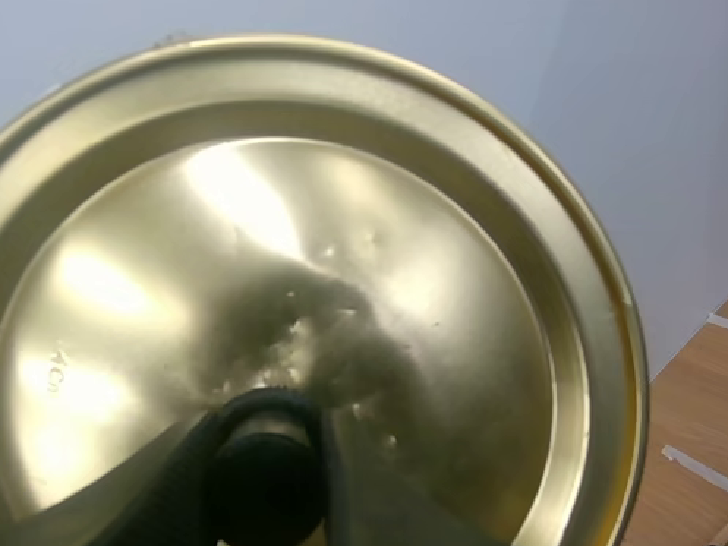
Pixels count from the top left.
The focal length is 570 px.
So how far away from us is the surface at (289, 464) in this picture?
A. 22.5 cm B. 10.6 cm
B
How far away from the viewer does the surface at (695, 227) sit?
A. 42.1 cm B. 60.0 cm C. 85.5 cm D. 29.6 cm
B
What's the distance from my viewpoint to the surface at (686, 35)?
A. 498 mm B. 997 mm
A
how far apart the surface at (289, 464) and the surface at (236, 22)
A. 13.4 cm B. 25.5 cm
B
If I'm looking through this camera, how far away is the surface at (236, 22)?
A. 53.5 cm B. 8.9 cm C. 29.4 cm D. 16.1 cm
C
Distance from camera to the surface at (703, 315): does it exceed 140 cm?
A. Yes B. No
B
